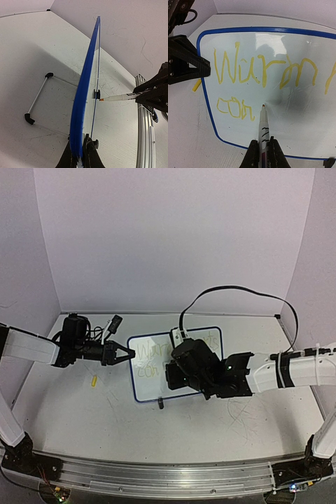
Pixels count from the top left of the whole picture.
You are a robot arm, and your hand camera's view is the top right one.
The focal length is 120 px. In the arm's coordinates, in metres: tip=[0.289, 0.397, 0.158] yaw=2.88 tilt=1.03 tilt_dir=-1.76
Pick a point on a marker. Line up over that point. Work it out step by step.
Marker: at (263, 120)
Going straight down, the gripper lands at: (274, 149)
Gap right in the picture ≈ -0.004 m
Gap up in the picture ≈ 0.025 m
Picture right, in the arm's axes = (cos(yaw), sin(yaw)) = (cos(2.88), sin(2.88)) = (-0.966, 0.259)
Picture up, in the arm's axes = (-sin(yaw), cos(yaw)) = (-0.259, -0.966)
Move = gap right × picture right + gap up × picture up = -0.004 × (-0.966, 0.259) + 0.025 × (-0.259, -0.966) = (-0.003, -0.025) m
Target = tip + move = (0.289, 0.397) + (-0.003, -0.025) = (0.286, 0.372) m
Length of the move = √((-0.003)² + (-0.025)²) = 0.025 m
Lined up to begin with (within 0.02 m)? 0.025 ≥ 0.02, so no
